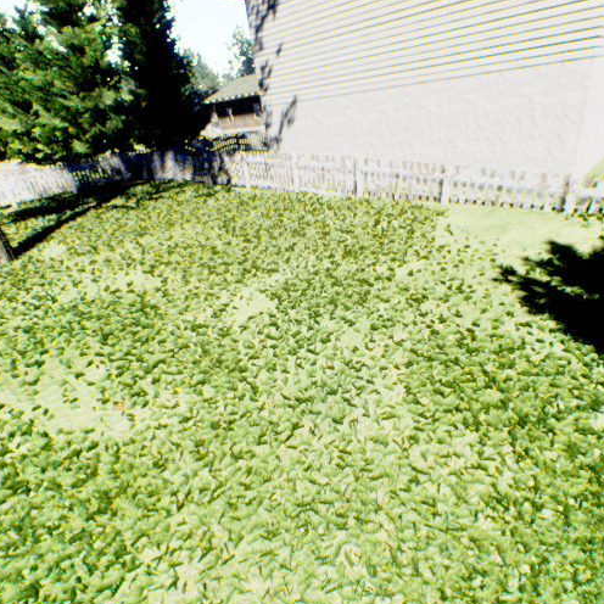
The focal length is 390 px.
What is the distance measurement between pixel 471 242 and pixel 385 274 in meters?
2.05

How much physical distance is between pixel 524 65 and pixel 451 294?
6.96 meters

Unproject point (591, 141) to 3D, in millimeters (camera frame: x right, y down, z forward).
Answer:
(7397, -4065, 9905)

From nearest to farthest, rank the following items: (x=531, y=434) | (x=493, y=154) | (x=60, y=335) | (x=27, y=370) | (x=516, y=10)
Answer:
(x=531, y=434), (x=27, y=370), (x=60, y=335), (x=516, y=10), (x=493, y=154)

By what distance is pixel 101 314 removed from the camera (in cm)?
601

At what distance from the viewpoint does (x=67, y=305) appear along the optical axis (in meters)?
6.69

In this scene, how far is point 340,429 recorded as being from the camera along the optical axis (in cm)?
359

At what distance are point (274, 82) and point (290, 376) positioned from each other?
12.7 metres

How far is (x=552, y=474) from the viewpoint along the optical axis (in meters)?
2.95

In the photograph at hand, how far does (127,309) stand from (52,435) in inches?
96.3

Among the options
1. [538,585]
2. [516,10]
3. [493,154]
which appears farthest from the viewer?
[493,154]

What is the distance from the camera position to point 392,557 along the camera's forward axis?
2.54 meters

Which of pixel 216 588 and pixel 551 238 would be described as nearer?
pixel 216 588

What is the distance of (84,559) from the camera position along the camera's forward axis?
2690mm

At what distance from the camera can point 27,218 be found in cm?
1487

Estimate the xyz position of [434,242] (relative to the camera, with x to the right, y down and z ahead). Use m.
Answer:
(2.48, -1.09, 7.25)

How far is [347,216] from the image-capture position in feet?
30.8

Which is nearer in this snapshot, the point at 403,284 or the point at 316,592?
the point at 316,592

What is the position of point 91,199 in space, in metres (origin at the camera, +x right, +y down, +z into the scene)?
(-8.80, -4.28, 16.90)

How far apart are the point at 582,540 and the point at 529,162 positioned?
30.9ft

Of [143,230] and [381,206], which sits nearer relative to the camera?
[381,206]

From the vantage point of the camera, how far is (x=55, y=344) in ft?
17.9

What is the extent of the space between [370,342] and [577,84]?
8.18 metres
